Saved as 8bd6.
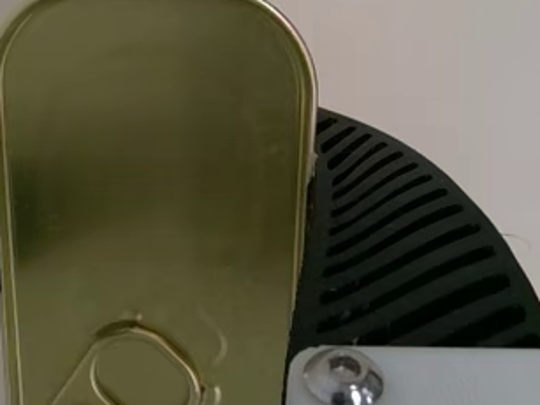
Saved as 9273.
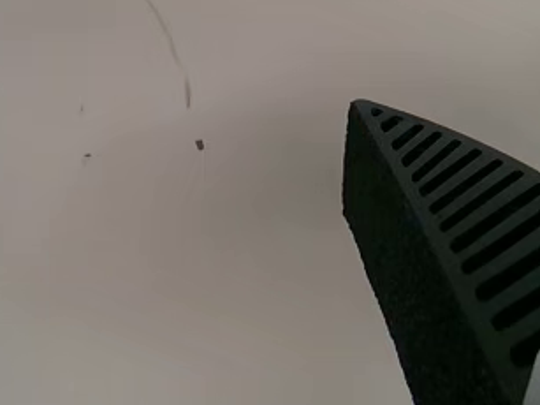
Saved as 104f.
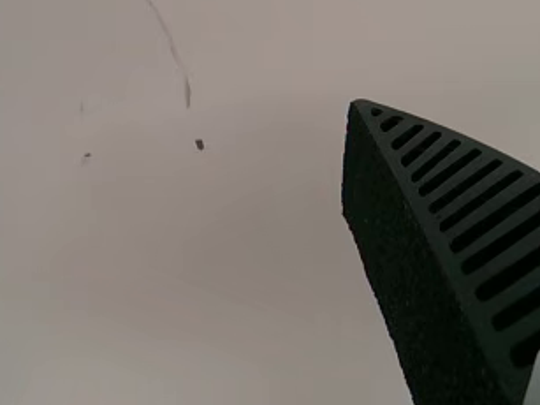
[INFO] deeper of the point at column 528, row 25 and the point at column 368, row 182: The point at column 528, row 25.
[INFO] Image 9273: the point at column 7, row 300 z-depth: 30.8 cm.
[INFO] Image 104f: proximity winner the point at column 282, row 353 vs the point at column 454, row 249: The point at column 454, row 249.
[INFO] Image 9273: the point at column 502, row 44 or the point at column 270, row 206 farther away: The point at column 502, row 44.
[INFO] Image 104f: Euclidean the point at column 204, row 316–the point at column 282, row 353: 3.6 cm.
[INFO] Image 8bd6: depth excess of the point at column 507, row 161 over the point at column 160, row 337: 8.1 cm.
